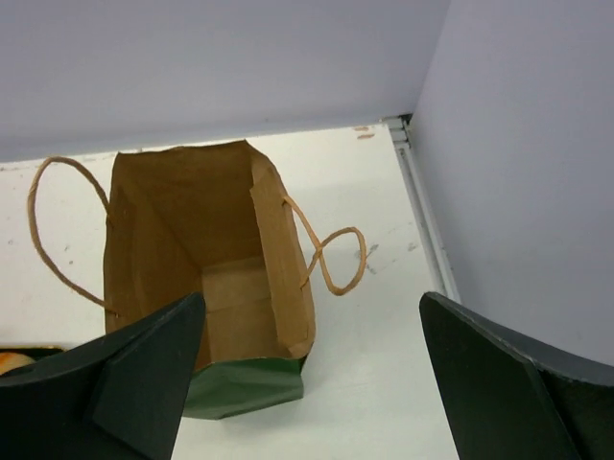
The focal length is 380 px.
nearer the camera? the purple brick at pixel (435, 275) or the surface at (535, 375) I can't find the purple brick in this picture.
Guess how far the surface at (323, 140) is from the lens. ~0.662 meters
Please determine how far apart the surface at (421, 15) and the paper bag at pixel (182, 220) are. ~0.437 meters
